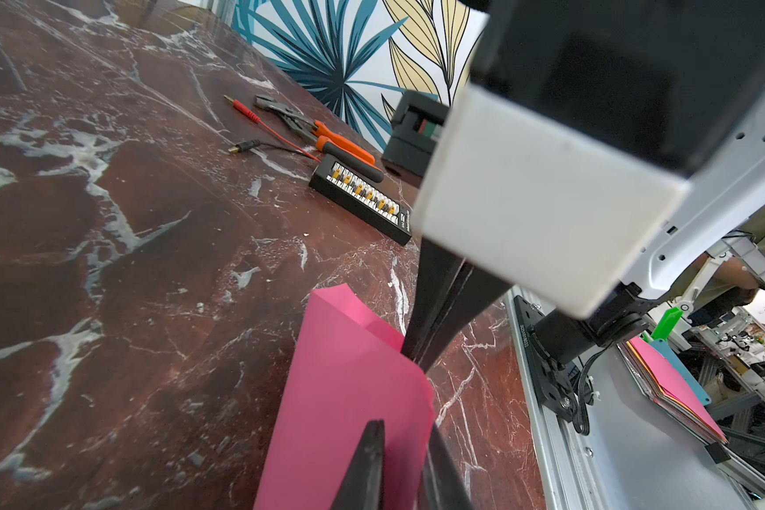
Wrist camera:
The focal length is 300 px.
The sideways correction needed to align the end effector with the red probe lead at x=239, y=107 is 20.0 cm to the left.
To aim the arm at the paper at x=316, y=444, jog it 3.3 cm to the left and 2.4 cm down.
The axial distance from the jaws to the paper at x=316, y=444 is 1.1 cm.
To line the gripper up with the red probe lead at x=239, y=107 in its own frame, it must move 8.4 cm up.
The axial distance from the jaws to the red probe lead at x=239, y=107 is 35.3 cm.
